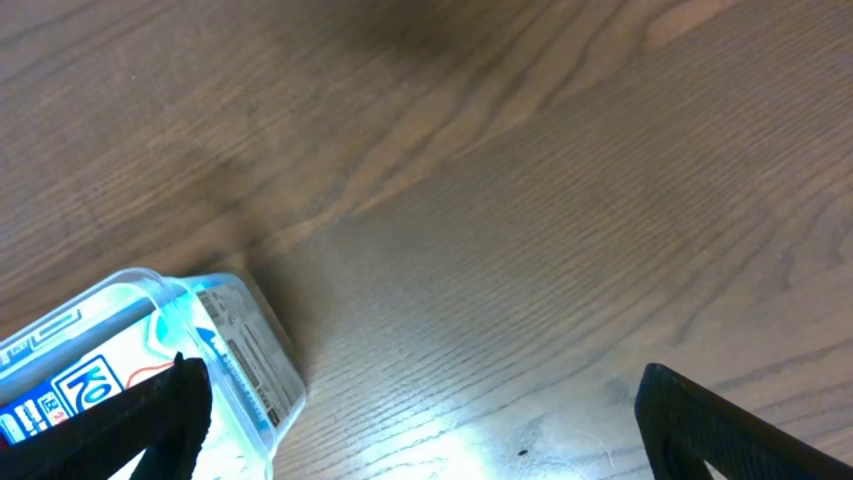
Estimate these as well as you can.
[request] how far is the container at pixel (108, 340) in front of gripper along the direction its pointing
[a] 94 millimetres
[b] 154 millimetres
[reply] b
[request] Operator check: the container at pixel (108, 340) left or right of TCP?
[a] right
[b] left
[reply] b
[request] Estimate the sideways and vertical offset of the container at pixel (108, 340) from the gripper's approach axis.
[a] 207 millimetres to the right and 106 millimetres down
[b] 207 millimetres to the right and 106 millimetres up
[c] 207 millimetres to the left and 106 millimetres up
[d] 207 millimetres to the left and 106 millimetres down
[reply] d
